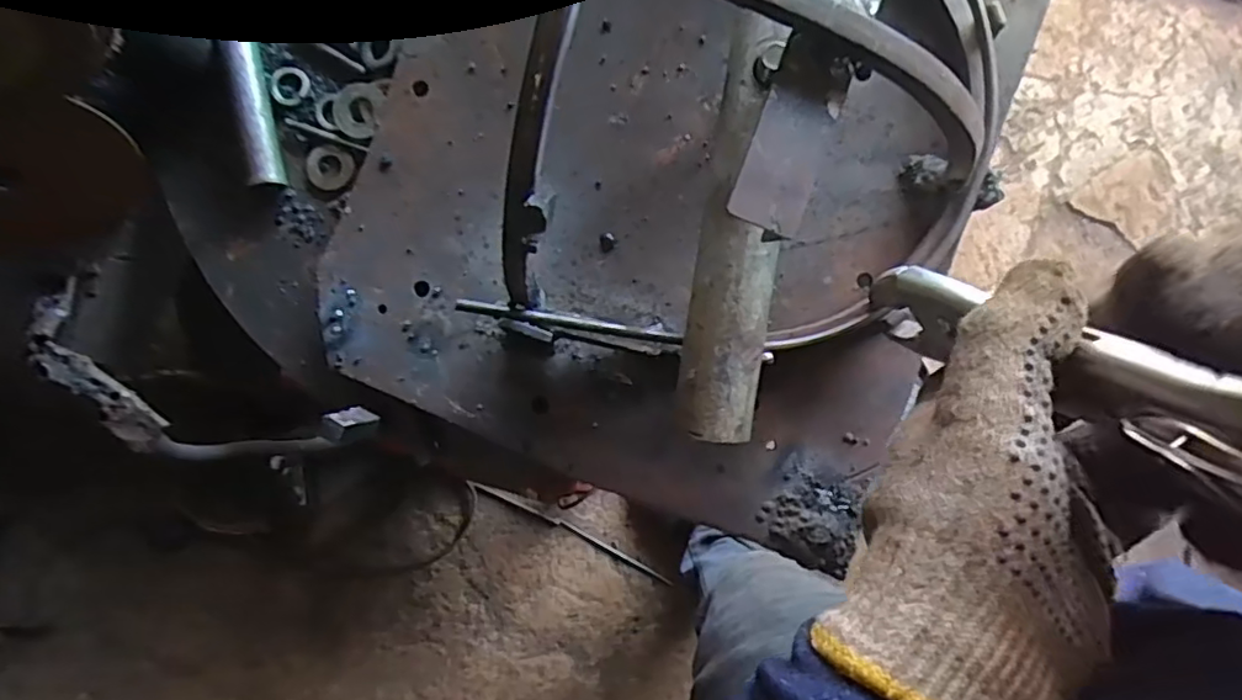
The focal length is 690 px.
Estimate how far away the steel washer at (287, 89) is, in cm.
35.3
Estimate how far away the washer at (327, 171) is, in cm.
35.4
